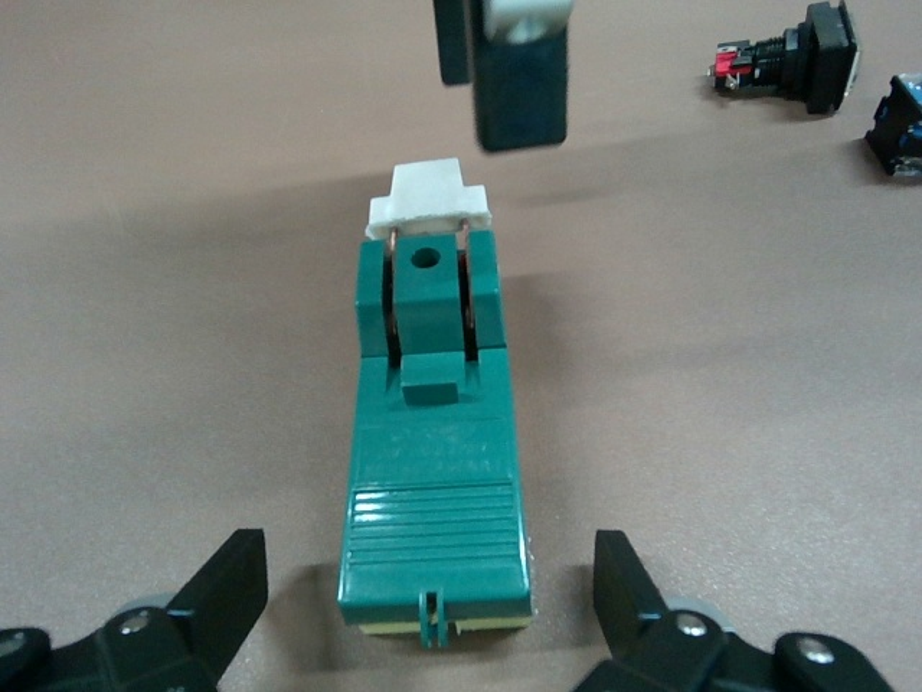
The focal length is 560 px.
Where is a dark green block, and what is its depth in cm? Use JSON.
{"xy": [434, 477], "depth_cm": 13.4}
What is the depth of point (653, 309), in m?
0.20
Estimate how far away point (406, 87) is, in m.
0.33
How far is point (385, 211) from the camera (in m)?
0.17
